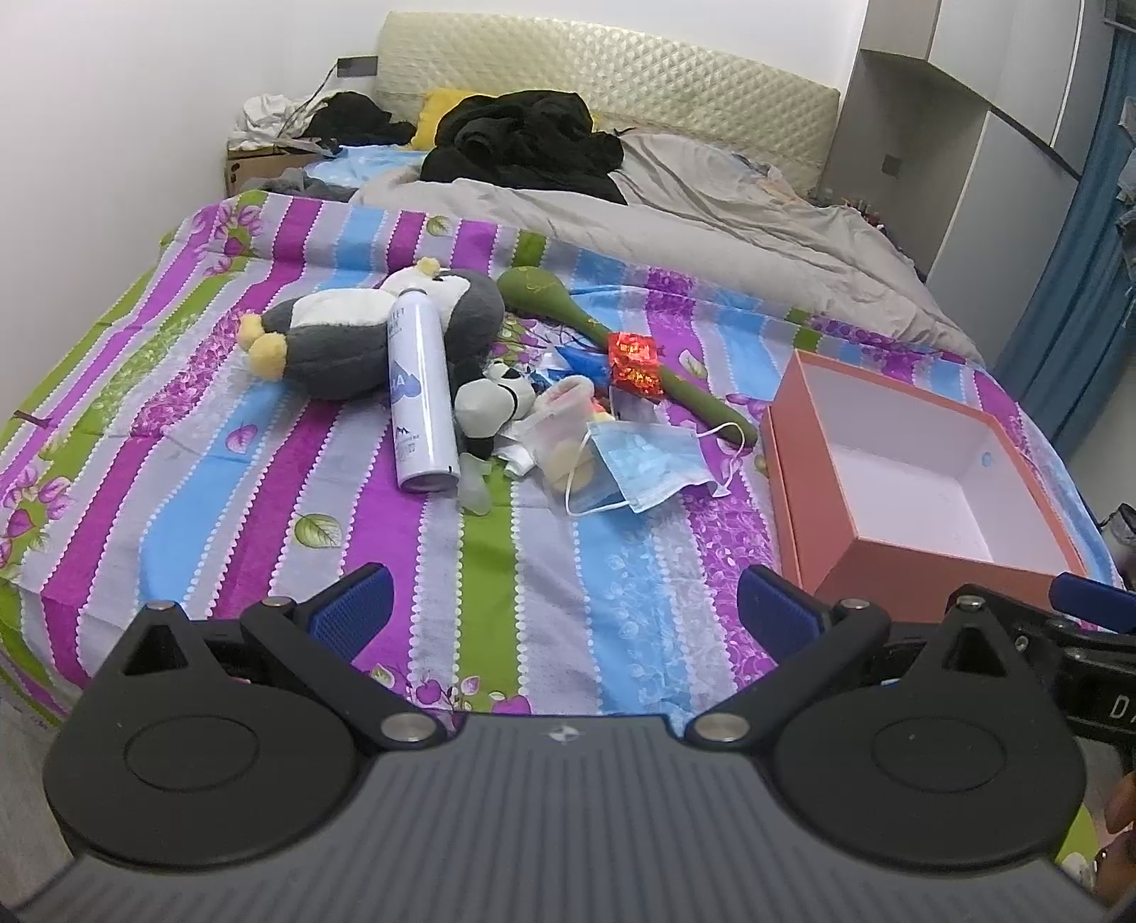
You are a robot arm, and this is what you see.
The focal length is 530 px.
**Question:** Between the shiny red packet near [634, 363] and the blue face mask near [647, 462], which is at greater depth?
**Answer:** The shiny red packet

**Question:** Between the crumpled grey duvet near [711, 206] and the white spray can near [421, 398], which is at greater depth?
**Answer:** The crumpled grey duvet

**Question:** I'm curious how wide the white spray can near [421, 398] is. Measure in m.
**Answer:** Around 0.058 m

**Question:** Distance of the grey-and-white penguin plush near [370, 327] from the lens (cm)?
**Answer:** Around 52.7 cm

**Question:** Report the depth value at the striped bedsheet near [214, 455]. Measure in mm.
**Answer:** Around 475 mm

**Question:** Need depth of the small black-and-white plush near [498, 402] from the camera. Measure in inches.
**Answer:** Around 20.8 in

